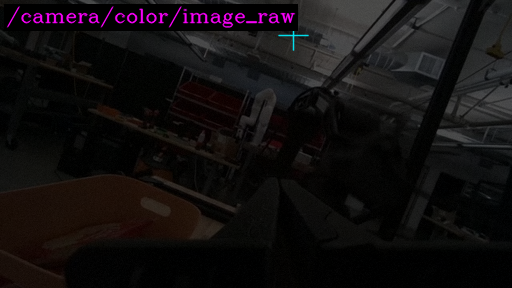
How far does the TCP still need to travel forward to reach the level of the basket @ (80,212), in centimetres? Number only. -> 25.1
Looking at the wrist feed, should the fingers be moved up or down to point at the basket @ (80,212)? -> down
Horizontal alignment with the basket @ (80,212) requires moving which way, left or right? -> left
